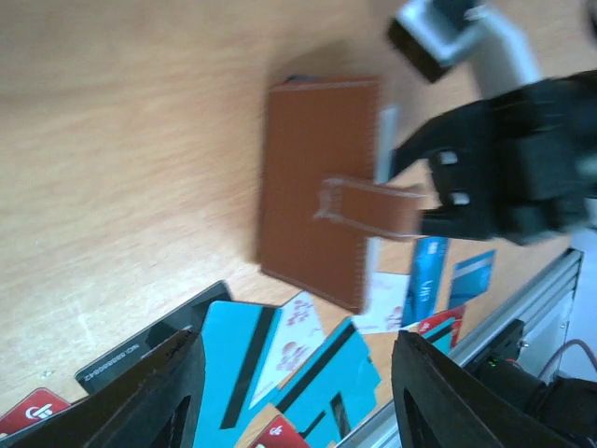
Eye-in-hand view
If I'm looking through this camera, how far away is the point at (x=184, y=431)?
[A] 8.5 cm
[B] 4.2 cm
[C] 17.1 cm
A
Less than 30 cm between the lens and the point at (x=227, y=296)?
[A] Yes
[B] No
A
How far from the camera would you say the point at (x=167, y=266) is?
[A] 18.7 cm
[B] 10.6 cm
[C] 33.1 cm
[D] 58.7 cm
A
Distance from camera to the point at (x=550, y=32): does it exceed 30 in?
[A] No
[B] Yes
A
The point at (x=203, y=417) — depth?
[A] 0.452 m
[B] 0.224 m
B
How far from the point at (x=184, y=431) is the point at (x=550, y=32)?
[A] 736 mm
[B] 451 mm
B
